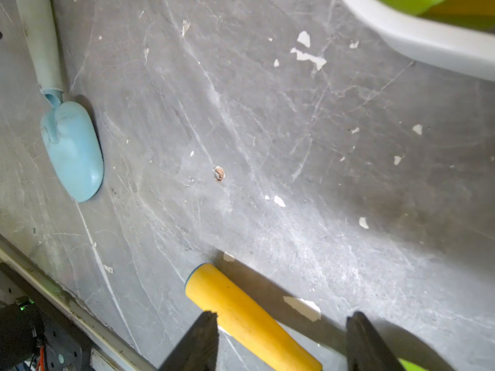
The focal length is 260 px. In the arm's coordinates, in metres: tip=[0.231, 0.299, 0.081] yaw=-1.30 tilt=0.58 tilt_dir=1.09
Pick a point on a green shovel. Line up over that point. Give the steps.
Green shovel: at (252, 325)
Spot straight below the gripper: (330, 255)
Error right in the picture: about -0.040 m
Error up in the picture: about -0.040 m
Picture right, in the arm's axes = (cos(yaw), sin(yaw)) = (cos(-1.30), sin(-1.30)) = (0.267, -0.964)
Picture up, in the arm's axes = (-sin(yaw), cos(yaw)) = (0.964, 0.267)
Move = error right * picture right + error up * picture up = -0.040 * (0.267, -0.964) + (-0.040) * (0.964, 0.267) = (-0.049, 0.028) m
Goal = tip + move = (0.231, 0.299) + (-0.049, 0.028) = (0.182, 0.327) m
Distance to move = sqrt((-0.049)^2 + 0.028^2) = 0.056 m
Lined up before the move (within 0.02 m)? 0.056 >= 0.02, so no
